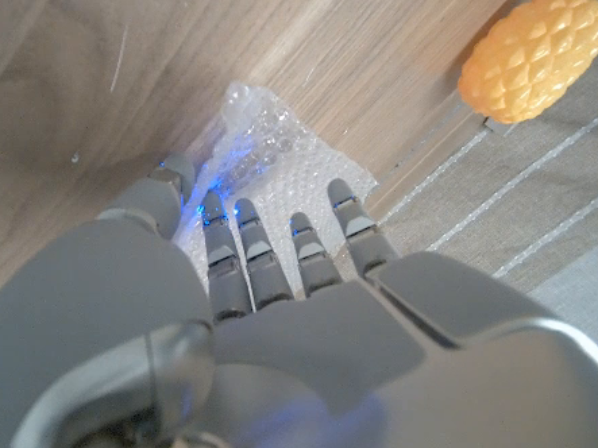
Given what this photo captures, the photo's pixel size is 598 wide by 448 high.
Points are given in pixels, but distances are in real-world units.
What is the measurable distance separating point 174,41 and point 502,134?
29.28 inches

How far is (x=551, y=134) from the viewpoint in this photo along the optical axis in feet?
2.281

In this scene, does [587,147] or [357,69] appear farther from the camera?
[587,147]

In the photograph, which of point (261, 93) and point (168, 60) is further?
point (261, 93)

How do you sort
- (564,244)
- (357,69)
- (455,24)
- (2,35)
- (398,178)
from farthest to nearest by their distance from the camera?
(564,244)
(398,178)
(455,24)
(357,69)
(2,35)

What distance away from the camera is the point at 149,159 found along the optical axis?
0.124 metres

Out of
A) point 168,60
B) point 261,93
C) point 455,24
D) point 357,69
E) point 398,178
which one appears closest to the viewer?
point 168,60

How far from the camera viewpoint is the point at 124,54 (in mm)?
89

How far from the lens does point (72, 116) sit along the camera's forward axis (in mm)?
88

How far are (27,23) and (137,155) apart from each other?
5.5 centimetres

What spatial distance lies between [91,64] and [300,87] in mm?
110

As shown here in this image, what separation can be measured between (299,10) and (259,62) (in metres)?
0.025

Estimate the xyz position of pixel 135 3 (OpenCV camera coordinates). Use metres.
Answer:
(-0.048, -0.060, 0.083)

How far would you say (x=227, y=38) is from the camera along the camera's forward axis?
115 millimetres

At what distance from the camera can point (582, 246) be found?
65.8 cm

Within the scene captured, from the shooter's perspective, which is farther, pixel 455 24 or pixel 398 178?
pixel 398 178

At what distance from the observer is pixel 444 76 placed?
336 mm

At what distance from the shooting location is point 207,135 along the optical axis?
0.139 metres

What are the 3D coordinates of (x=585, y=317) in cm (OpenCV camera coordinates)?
(50.2, 15.6, 64.2)

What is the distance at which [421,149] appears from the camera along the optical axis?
0.501m

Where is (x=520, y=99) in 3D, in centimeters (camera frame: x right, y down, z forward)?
(18.9, -10.0, 30.6)

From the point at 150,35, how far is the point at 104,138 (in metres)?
0.037
